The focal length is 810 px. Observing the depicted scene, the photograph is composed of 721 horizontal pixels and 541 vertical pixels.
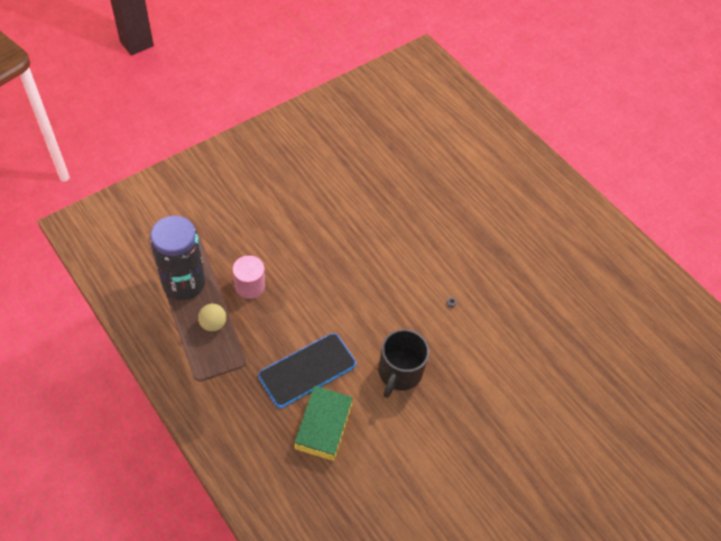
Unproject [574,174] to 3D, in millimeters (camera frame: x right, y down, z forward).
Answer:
(441, -197, 1679)

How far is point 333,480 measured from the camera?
129.6cm

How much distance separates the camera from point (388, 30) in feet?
9.131

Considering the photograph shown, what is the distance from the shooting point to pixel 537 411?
1.387m

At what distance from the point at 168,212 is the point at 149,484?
2.321 feet

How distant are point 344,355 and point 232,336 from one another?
21.5cm

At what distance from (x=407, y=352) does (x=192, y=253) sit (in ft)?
1.407

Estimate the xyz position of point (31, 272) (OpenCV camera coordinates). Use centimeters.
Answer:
(-89.5, 0.5, 217.1)

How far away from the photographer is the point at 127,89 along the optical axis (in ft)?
8.389

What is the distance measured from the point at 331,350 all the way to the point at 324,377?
5.3cm

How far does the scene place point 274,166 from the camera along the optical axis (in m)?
1.637

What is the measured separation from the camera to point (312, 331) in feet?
4.721

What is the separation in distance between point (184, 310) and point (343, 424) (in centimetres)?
32.1

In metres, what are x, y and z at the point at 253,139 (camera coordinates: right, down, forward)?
(-0.222, -0.272, 1.672)

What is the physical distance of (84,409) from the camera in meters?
1.972

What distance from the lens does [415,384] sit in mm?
1386

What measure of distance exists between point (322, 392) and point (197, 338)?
0.225 m

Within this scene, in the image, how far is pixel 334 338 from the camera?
1.426 metres
